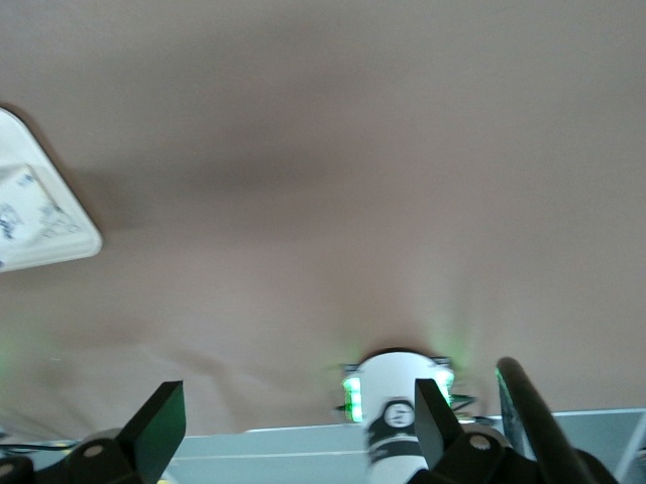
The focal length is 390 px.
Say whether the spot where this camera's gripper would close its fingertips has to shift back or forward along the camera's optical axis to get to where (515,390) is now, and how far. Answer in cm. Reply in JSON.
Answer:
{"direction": "back", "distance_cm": 4.2}

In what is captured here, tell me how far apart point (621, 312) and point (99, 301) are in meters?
0.83

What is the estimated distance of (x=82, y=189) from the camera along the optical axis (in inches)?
20.26

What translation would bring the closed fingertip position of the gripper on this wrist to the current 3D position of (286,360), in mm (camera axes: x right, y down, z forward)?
(-61, 153, 545)

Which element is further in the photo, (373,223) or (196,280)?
(196,280)

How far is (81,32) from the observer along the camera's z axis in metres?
0.40

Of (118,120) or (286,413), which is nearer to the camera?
(118,120)

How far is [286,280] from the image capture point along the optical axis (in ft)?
1.94

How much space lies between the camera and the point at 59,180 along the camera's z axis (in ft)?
1.64

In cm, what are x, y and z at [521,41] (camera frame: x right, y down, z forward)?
(19.3, -19.9, 38.0)

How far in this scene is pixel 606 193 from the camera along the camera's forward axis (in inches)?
18.57

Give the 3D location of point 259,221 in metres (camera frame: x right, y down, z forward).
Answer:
(-0.089, -0.030, 0.529)

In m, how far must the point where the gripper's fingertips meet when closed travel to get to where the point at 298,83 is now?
0.34

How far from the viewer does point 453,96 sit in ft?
1.36

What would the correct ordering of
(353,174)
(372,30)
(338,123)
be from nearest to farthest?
(372,30) → (338,123) → (353,174)

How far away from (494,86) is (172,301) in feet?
1.80

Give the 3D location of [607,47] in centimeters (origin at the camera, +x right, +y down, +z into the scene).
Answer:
(27.6, -19.2, 37.9)

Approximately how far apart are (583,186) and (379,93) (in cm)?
27.5

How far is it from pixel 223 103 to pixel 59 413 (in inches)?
33.77

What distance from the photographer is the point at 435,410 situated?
0.12 meters

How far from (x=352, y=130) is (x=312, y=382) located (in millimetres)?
499

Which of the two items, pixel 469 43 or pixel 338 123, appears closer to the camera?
pixel 469 43

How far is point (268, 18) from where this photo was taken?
0.38m

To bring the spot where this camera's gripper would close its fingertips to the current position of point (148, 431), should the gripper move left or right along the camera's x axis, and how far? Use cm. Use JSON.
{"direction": "left", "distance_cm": 4.3}

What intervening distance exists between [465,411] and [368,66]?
2.166 ft

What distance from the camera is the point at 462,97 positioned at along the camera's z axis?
416 mm

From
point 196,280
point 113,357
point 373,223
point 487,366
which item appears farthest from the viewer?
point 113,357
